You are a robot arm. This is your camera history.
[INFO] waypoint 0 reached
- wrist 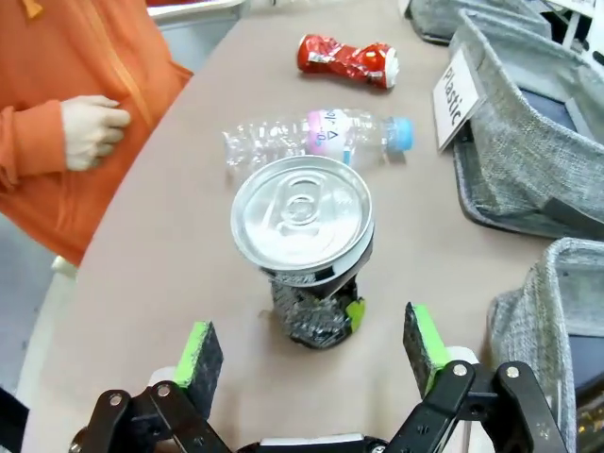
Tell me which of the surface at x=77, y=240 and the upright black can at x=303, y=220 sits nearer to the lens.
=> the upright black can at x=303, y=220
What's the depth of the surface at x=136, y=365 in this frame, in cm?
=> 22.4 cm
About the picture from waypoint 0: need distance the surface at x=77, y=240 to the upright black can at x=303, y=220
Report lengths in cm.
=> 40.6 cm
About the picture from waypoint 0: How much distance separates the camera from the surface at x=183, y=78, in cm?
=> 47.5 cm
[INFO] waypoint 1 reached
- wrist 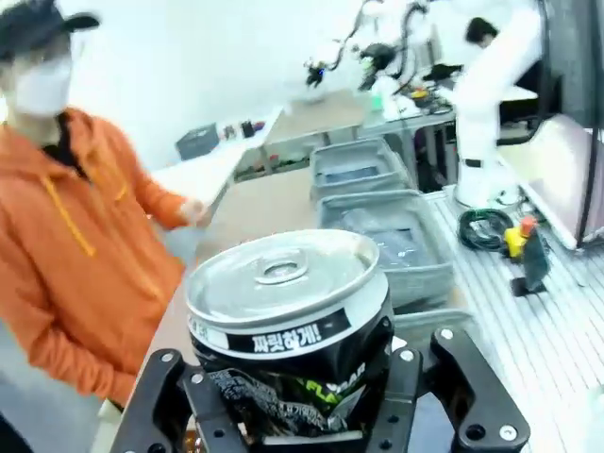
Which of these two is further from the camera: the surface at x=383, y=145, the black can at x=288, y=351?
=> the surface at x=383, y=145
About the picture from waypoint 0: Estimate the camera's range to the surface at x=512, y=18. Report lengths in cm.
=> 38.7 cm
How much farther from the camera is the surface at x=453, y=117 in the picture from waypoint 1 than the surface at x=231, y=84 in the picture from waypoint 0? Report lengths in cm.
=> 140.3 cm
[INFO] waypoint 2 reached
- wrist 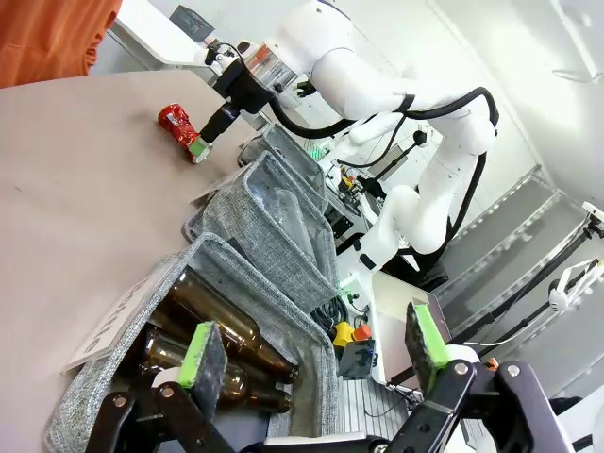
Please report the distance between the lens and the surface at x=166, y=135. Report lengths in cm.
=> 60.7 cm
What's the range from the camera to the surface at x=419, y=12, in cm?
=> 275.5 cm
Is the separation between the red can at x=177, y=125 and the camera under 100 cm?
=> yep
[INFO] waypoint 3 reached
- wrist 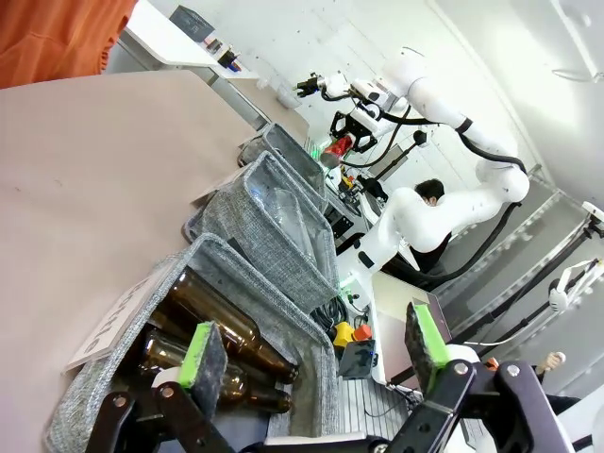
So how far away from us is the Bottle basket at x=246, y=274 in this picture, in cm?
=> 39.5 cm
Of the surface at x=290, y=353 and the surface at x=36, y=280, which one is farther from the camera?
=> the surface at x=290, y=353
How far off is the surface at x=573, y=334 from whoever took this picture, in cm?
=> 212.7 cm
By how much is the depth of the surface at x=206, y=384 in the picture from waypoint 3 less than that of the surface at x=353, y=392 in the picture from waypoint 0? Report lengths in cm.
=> 10.0 cm
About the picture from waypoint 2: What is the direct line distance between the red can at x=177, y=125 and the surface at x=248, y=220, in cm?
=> 29.9 cm
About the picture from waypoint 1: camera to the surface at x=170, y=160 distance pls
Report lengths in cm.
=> 285.3 cm
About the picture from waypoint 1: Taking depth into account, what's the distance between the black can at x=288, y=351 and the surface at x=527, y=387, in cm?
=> 61.1 cm
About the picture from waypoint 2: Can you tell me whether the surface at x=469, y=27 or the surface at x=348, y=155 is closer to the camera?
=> the surface at x=348, y=155
